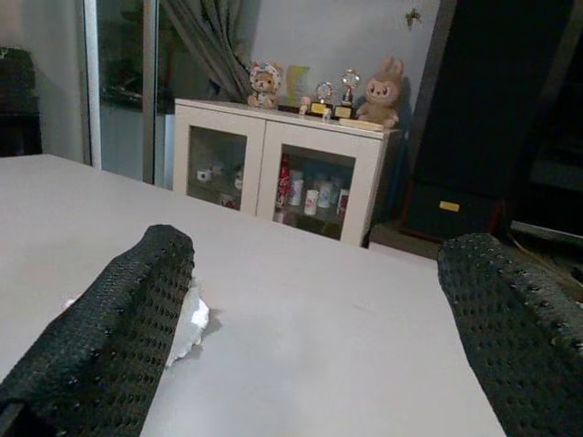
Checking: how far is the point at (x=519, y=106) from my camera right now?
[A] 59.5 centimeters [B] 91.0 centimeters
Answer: [B] 91.0 centimeters
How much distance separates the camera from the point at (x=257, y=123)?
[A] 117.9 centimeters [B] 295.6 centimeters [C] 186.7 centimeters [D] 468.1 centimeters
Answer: [A] 117.9 centimeters
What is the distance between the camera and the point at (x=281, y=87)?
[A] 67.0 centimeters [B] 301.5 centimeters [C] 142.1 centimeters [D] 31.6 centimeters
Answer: [C] 142.1 centimeters
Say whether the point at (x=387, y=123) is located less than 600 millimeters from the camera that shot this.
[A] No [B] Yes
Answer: [A] No
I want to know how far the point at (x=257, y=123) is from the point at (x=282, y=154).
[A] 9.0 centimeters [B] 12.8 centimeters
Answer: [B] 12.8 centimeters
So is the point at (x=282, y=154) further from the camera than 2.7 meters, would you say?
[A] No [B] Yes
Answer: [A] No
